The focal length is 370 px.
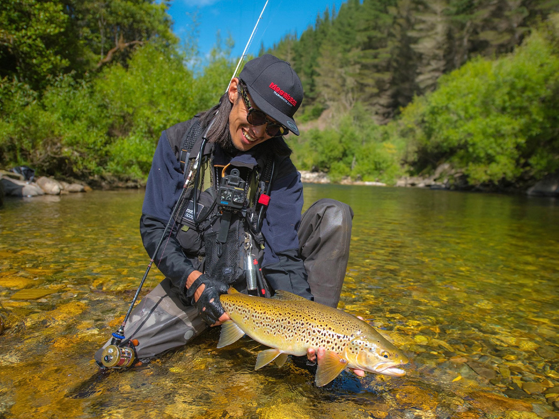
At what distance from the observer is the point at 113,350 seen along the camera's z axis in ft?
8.08

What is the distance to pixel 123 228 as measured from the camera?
854cm

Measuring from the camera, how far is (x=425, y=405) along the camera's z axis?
8.07 feet

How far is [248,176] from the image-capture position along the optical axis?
3.10m

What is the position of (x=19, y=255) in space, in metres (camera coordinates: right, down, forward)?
(-3.90, 0.69, 5.51)

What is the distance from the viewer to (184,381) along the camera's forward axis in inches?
99.0

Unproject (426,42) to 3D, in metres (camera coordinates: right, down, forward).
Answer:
(24.03, -27.26, 61.06)

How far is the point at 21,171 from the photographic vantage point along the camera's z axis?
1684cm

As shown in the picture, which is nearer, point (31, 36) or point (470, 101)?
point (31, 36)

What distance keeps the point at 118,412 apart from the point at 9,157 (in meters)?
19.5

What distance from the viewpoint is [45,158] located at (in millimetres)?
18032

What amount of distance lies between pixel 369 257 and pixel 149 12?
35136mm

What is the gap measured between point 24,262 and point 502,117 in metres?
36.3

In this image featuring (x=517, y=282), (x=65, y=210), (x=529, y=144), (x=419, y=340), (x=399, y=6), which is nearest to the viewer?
(x=419, y=340)

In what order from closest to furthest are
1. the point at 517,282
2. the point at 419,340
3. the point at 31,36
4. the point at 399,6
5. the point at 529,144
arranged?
the point at 419,340
the point at 517,282
the point at 31,36
the point at 529,144
the point at 399,6

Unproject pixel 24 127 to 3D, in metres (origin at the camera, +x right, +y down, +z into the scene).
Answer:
(-11.69, -3.76, 16.83)

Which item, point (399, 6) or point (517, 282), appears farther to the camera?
point (399, 6)

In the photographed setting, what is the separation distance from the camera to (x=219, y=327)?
3.37 meters

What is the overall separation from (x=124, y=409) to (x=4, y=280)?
318 cm

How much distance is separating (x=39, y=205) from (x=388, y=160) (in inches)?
1904

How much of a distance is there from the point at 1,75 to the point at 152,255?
2387 cm

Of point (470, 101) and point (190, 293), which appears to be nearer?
point (190, 293)

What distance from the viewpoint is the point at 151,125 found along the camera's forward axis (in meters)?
23.3
